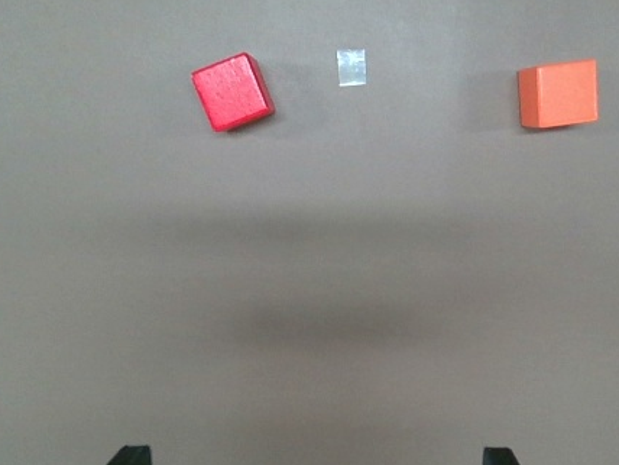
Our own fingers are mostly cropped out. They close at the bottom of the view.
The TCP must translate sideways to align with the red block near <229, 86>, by 3.5 inches left.
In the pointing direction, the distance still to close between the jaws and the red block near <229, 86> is 11.7 inches.
